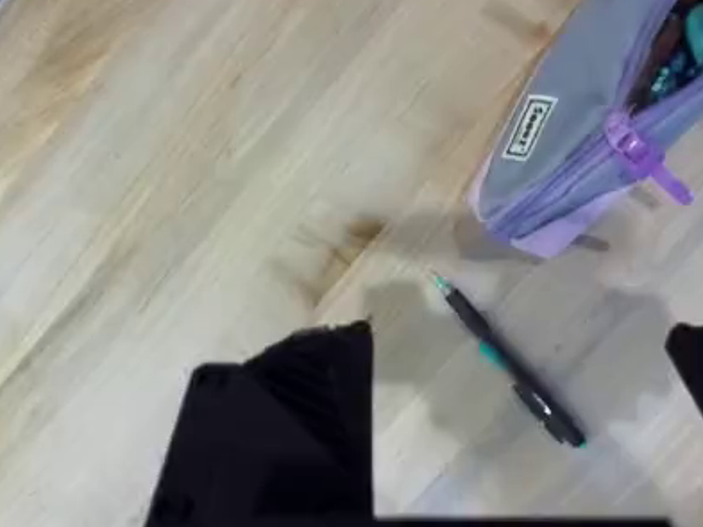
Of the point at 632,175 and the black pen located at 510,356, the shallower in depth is the point at 632,175.
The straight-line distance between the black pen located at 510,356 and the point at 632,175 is 14.5 centimeters.
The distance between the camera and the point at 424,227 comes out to 43.5 centimeters.
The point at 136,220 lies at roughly 47.1 centimeters from the camera.
